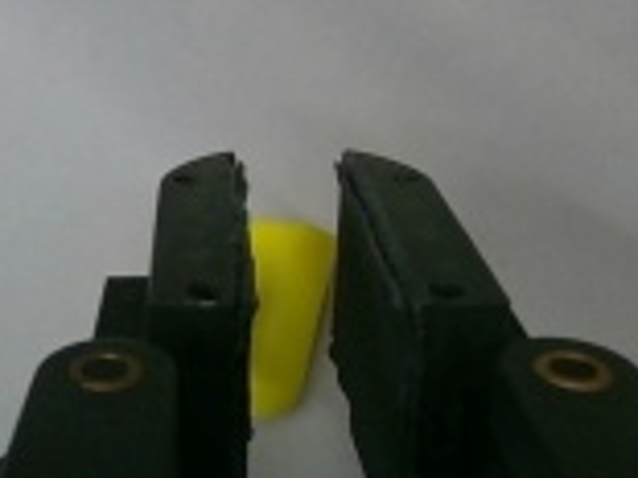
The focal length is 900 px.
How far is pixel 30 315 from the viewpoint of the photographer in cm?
12.8

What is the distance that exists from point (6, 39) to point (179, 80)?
32 millimetres

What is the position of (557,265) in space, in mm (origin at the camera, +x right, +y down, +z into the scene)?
(31, 3, 124)

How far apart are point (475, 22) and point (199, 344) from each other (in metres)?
0.081

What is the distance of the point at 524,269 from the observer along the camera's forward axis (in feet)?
0.408

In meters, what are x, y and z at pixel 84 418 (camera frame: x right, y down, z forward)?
(-0.017, 0.013, 0.063)

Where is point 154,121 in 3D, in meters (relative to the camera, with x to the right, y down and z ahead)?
(-0.026, -0.018, 0.137)

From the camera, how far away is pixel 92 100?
139mm

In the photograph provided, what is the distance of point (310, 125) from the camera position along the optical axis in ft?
0.439

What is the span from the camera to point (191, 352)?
7.6 centimetres

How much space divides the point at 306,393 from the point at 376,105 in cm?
4.4

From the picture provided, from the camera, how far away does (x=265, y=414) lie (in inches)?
4.72

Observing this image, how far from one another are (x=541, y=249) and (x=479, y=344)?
2.04 inches

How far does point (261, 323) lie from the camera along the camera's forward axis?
0.335ft

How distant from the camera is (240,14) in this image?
14.2 centimetres

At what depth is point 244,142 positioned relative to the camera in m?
0.134
